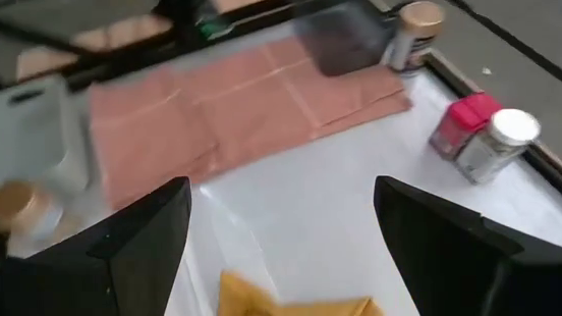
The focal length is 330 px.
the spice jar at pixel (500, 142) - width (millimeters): 45
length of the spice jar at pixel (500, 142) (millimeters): 110
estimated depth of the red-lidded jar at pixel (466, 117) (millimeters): 422
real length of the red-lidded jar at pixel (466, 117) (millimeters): 96
